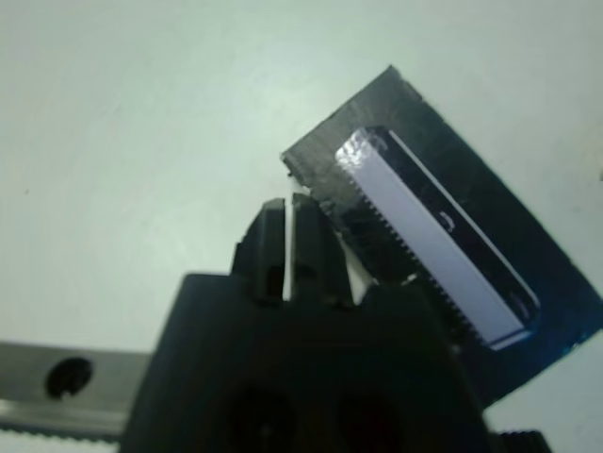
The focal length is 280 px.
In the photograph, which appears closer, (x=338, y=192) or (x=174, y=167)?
(x=338, y=192)

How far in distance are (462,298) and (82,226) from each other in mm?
189

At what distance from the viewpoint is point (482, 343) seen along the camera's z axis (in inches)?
3.58

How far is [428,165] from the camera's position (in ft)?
0.322

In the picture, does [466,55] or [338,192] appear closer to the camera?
[338,192]

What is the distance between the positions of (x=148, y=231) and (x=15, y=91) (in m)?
0.137

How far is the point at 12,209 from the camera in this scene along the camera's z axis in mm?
167

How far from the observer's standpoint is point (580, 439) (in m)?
0.112

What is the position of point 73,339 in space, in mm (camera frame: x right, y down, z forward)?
(-120, 62, 155)

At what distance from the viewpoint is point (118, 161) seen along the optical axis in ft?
0.512

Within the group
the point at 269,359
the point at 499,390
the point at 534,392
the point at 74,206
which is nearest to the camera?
the point at 269,359

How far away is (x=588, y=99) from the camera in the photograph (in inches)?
4.65

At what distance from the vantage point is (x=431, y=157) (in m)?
0.098

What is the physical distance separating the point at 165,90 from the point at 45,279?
130mm

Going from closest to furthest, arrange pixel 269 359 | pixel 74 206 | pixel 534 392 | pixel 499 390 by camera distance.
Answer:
pixel 269 359 → pixel 499 390 → pixel 534 392 → pixel 74 206

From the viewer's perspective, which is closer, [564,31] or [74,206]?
[564,31]

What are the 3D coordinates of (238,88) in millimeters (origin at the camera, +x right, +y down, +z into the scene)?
(-26, -74, 146)

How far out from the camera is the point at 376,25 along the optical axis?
0.447 ft

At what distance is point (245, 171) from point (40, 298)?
0.469ft

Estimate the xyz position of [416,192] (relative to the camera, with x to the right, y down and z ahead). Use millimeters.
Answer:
(46, -13, 98)

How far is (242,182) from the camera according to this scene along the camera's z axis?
0.143 meters

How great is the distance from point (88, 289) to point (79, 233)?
32 mm

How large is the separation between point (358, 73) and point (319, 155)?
0.061 meters
